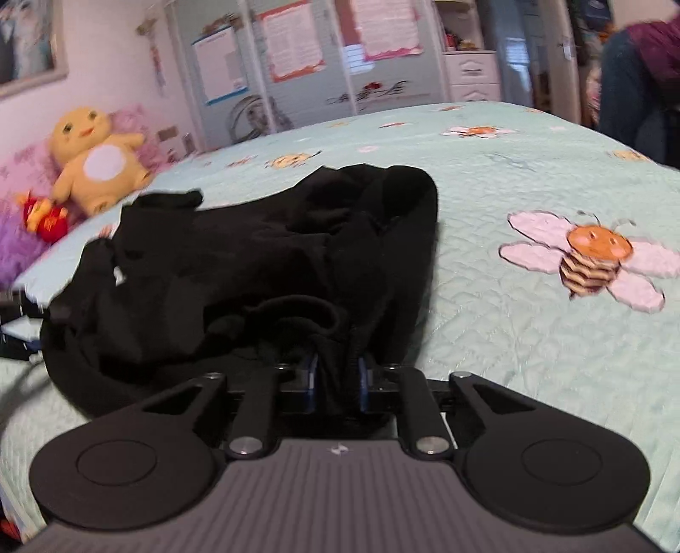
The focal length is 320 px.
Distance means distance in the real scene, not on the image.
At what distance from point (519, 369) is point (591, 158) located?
1.606 feet

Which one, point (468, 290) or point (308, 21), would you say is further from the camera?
point (308, 21)

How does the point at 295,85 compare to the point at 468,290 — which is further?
the point at 295,85

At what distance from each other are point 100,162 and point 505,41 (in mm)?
3378

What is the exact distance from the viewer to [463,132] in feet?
2.216

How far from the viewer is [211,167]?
3.473 feet

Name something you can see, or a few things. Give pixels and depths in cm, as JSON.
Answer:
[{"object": "bedspread", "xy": [510, 340], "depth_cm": 17.0}, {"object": "yellow plush toy", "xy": [93, 157], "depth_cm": 109.1}]

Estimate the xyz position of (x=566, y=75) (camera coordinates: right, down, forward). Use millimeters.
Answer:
(1699, -1536, 1599)

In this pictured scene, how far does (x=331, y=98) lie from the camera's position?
213.2 centimetres

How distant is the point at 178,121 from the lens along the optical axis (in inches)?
84.61

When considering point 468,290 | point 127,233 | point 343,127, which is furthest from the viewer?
point 343,127

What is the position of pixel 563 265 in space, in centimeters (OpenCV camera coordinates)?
(17.6, -1.0, 21.1)

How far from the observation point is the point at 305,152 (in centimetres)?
79.0

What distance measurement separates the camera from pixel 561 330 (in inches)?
6.41

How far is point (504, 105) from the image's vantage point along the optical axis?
3.324ft

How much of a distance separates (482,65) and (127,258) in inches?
93.82

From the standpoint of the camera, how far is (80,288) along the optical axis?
373 mm

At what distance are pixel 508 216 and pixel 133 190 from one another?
63.44 inches
